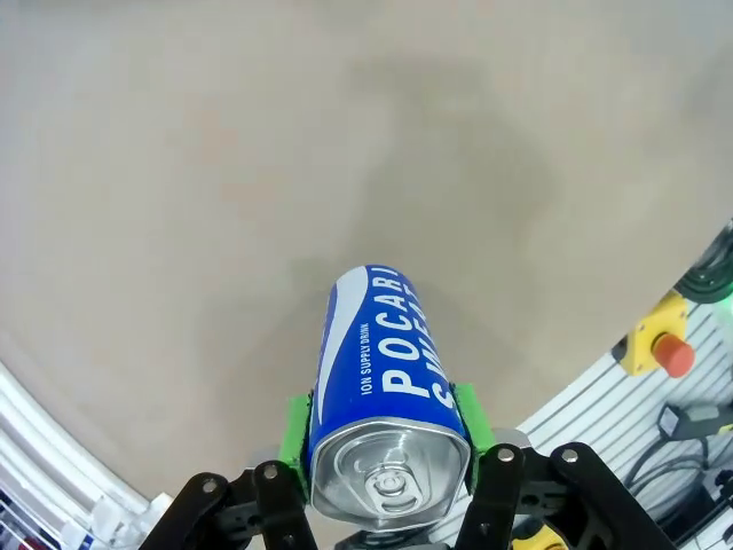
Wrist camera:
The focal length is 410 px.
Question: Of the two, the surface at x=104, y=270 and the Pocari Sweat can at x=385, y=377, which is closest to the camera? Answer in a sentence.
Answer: Depth-wise, of the surface at x=104, y=270 and the Pocari Sweat can at x=385, y=377, the nearer is the Pocari Sweat can at x=385, y=377.

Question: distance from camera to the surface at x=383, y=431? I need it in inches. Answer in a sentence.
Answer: The estimated depth of the surface at x=383, y=431 from the camera is 4.0 inches.

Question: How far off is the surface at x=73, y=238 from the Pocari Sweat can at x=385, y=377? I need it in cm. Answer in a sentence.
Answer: Measured in 3D, the distance from the Pocari Sweat can at x=385, y=377 to the surface at x=73, y=238 is 27.4 centimetres.

